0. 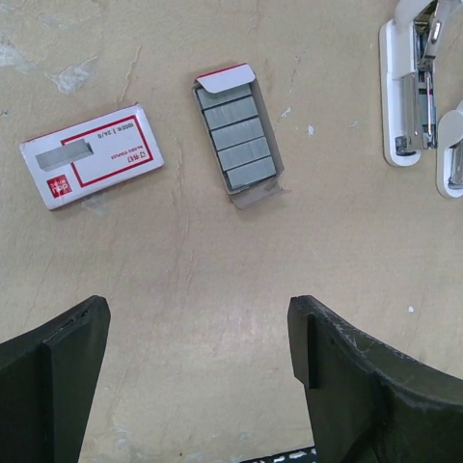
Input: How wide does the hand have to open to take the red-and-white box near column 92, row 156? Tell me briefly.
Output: Best guess: 3.6 cm.
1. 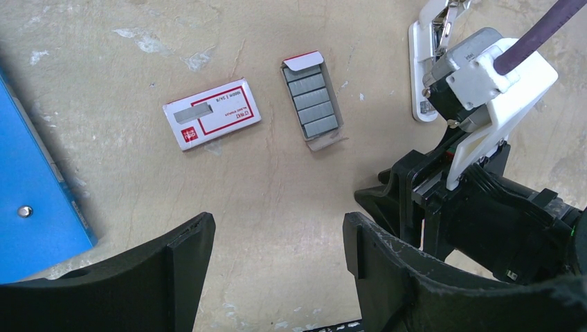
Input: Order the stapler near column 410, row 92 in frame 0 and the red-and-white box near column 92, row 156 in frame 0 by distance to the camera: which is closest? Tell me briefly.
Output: Going with the red-and-white box.
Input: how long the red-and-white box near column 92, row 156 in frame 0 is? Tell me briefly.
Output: close to 6.8 cm
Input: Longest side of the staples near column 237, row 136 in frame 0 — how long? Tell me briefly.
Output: Roughly 8.4 cm.
